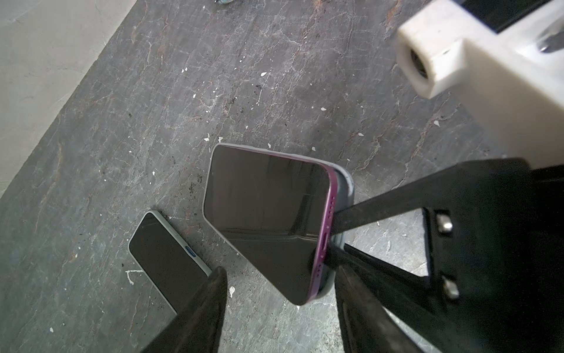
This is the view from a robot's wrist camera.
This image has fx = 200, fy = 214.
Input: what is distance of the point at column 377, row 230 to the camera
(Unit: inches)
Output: Roughly 9 in from the viewpoint.
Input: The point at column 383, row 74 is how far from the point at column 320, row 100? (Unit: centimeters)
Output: 8 cm
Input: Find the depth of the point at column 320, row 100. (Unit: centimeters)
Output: It's 26 cm away.
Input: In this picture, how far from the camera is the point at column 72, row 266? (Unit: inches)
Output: 14 in.
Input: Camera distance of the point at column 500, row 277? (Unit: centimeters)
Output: I'd say 6 cm.
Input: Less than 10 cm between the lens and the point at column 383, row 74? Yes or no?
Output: No
